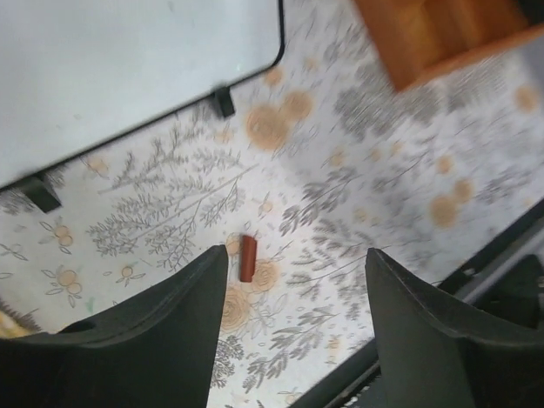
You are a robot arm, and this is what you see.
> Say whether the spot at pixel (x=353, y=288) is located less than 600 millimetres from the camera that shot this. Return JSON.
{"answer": true}
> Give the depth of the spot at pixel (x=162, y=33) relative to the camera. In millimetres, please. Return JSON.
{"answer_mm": 269}
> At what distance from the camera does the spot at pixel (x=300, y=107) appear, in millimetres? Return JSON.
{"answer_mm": 379}
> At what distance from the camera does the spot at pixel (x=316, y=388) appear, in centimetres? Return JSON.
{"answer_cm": 35}
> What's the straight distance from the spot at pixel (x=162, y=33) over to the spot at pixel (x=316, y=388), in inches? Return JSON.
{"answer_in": 13}
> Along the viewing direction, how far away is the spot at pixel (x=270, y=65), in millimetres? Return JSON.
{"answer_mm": 342}
